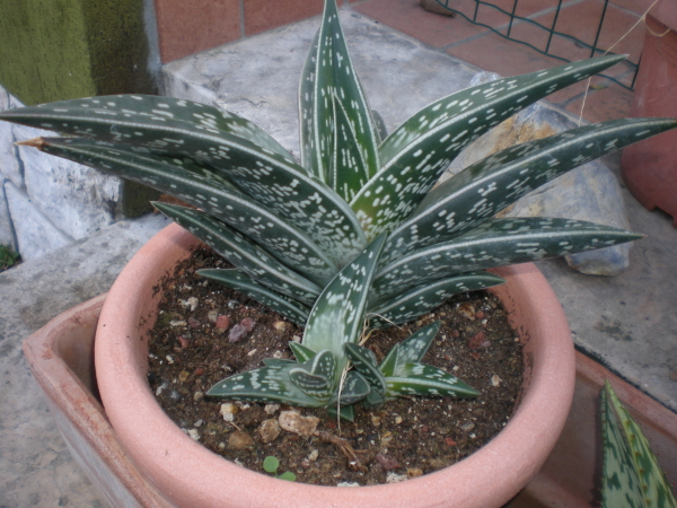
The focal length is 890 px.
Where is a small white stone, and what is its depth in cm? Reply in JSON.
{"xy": [298, 422], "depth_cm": 46.4}
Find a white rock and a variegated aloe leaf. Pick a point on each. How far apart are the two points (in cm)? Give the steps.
White rock: at (560, 192), depth ≈ 68.6 cm
Variegated aloe leaf: at (201, 199), depth ≈ 38.6 cm
Difference in the image plane ≈ 23.3 cm
Depth difference = 68.6 − 38.6 = 30.0 cm
Straight-line distance = √(difference in the image plane² + depth difference²) = √(23.3² + 30.0²) = 38.0 cm
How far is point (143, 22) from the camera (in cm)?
70.4
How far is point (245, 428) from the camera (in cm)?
46.6
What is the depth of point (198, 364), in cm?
49.5
